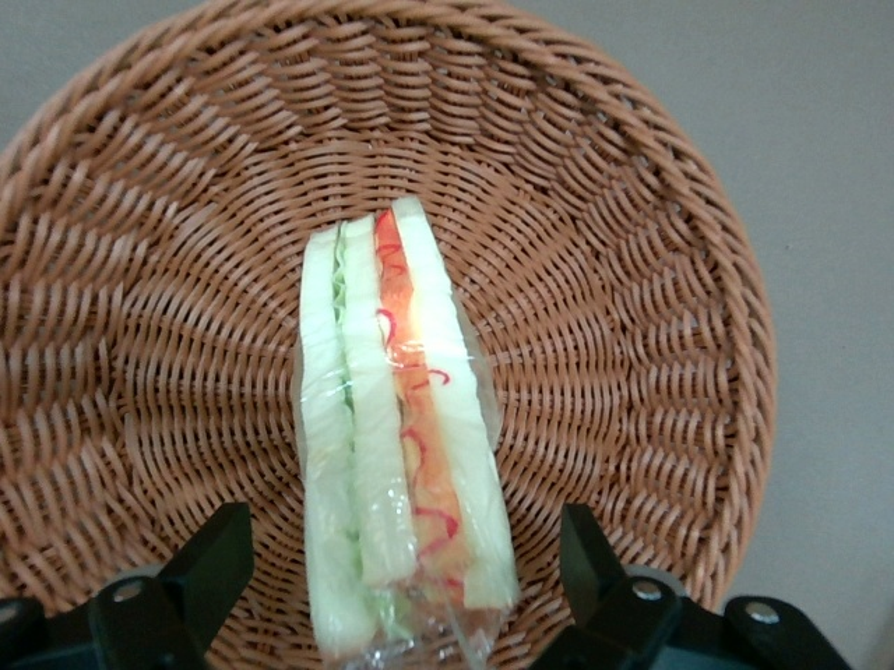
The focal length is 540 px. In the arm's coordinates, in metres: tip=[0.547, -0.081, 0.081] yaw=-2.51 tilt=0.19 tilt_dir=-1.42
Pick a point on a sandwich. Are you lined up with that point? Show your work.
Sandwich: at (398, 447)
Going straight down, the gripper lands at: (410, 515)
Offset right in the image ≈ -0.003 m
Offset up in the image ≈ 0.026 m
Image right, in the arm's axes = (cos(yaw), sin(yaw)) = (cos(-2.51), sin(-2.51)) = (-0.807, -0.590)
Image up, in the arm's axes = (-sin(yaw), cos(yaw)) = (0.590, -0.807)
Move = offset right × image right + offset up × image up = -0.003 × (-0.807, -0.590) + 0.026 × (0.590, -0.807) = (0.018, -0.019) m
Target = tip + move = (0.547, -0.081) + (0.018, -0.019) = (0.565, -0.100) m
Length of the move = √(0.018² + (-0.019)²) = 0.026 m
Lined up (within 0.02 m)? 0.026 ≥ 0.02, so no
